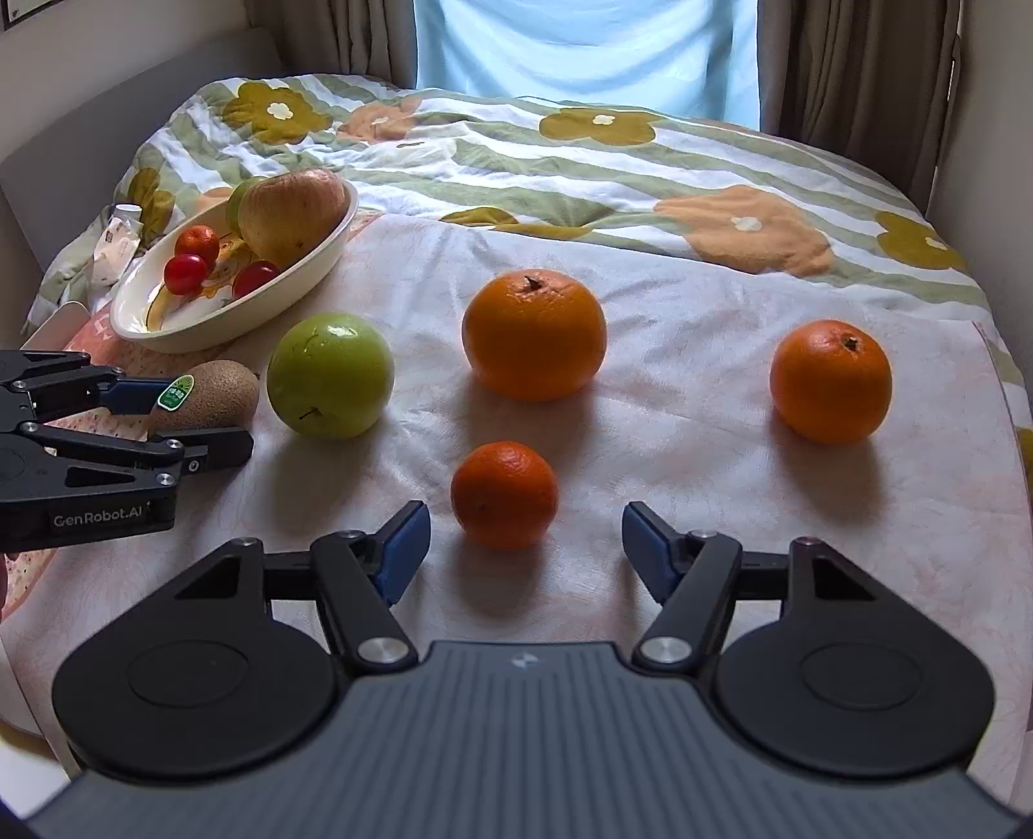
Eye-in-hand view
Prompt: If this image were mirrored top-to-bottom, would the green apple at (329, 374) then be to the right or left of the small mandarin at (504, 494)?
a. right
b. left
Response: b. left

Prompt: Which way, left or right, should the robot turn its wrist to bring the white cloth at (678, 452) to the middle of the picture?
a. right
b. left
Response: a. right

